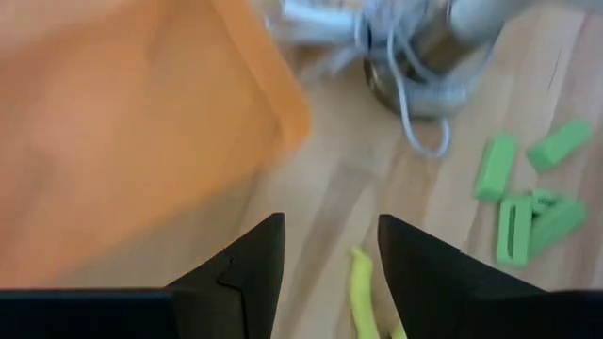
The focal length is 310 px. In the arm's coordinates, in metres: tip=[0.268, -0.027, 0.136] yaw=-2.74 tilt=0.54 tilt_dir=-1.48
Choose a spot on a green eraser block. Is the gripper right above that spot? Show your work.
Green eraser block: pixel (563, 141)
Spot straight below the gripper: (288, 223)
Offset right in the picture ≈ 0.245 m
Offset up in the picture ≈ 0.070 m
Picture right, in the arm's axes = (cos(yaw), sin(yaw)) = (cos(-2.74), sin(-2.74)) = (-0.920, -0.391)
Picture up, in the arm's axes = (-sin(yaw), cos(yaw)) = (0.391, -0.920)
Move = offset right × picture right + offset up × picture up = 0.245 × (-0.920, -0.391) + 0.070 × (0.391, -0.920) = (-0.198, -0.160) m
Goal = tip + move = (0.268, -0.027) + (-0.198, -0.160) = (0.070, -0.187) m
Distance to move = √((-0.198)² + (-0.160)²) = 0.255 m
Lined up (within 0.02 m)? 0.255 ≥ 0.02, so no
